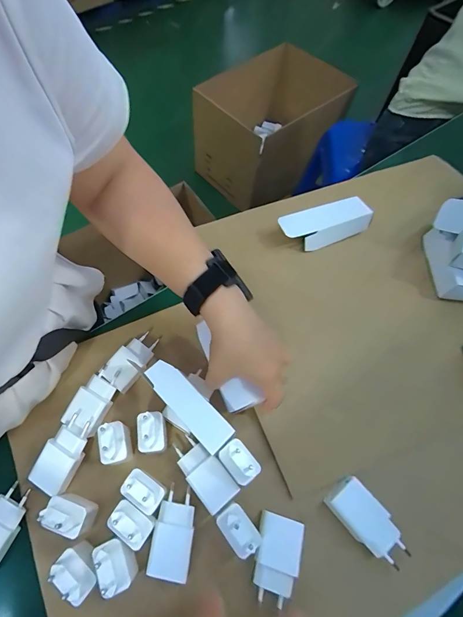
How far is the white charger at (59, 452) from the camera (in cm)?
36.2
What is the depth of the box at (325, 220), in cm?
48.7
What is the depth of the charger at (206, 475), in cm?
35.5
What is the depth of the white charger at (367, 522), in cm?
32.9
